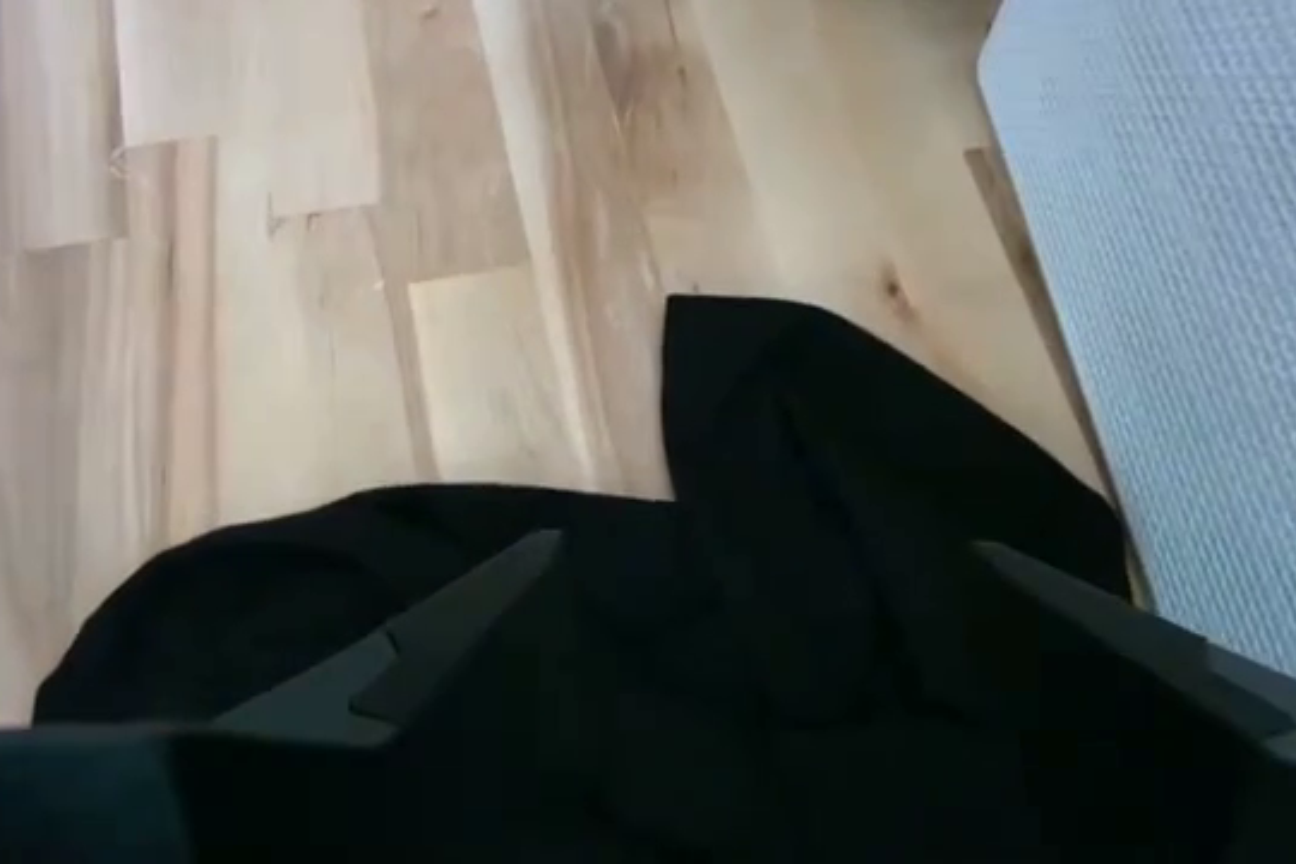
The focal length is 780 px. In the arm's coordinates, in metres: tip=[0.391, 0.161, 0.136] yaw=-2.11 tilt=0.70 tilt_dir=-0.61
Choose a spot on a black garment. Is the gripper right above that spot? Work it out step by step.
Black garment: at (838, 481)
Spot straight below the gripper: (706, 644)
Error right in the image: about 0.044 m
Error up in the image: about 0.052 m
Image right, in the arm's axes = (cos(yaw), sin(yaw)) = (cos(-2.11), sin(-2.11)) = (-0.513, -0.858)
Image up, in the arm's axes = (-sin(yaw), cos(yaw)) = (0.858, -0.513)
Move = error right * image right + error up * image up = 0.044 * (-0.513, -0.858) + 0.052 * (0.858, -0.513) = (0.022, -0.064) m
Target = tip + move = (0.391, 0.161) + (0.022, -0.064) = (0.413, 0.097) m
Length of the move = sqrt(0.022^2 + (-0.064)^2) = 0.068 m
Lined up (within 0.02 m)? 0.068 >= 0.02, so no
